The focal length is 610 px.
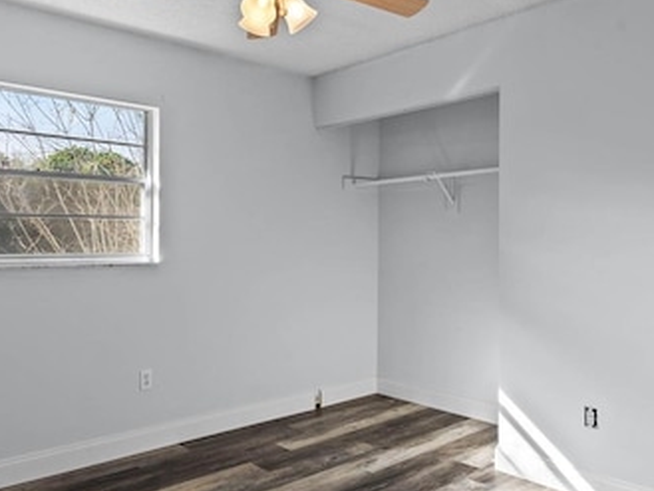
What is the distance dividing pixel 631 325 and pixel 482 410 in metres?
1.62

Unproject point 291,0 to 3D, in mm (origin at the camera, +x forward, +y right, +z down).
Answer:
(2221, -135, -884)

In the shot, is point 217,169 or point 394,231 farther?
point 394,231

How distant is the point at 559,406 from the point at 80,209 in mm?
2834

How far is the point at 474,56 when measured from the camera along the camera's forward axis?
3.63 meters

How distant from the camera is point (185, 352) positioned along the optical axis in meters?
3.87

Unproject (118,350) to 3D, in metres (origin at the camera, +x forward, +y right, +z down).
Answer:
(3.54, -1.24, 0.62)

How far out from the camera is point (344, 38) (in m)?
3.78

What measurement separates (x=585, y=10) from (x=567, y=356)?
1747 mm

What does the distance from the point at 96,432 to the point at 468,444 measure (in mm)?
2257

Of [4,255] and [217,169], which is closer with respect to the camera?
[4,255]

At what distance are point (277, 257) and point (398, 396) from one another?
1529mm

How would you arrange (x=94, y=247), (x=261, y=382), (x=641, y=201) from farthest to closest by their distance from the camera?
(x=261, y=382), (x=94, y=247), (x=641, y=201)

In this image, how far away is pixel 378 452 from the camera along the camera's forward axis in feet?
12.2

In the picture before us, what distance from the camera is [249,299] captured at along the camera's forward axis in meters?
4.23

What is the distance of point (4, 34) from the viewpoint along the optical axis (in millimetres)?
3102

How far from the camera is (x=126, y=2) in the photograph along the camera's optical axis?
10.3 feet

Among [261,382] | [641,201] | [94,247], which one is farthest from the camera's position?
[261,382]

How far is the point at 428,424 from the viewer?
428 cm

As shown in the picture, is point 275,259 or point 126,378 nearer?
point 126,378

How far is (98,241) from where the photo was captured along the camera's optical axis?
3542 millimetres

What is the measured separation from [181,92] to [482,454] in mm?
2889

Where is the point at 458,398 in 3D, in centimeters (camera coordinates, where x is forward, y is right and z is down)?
(451, 94, 111)
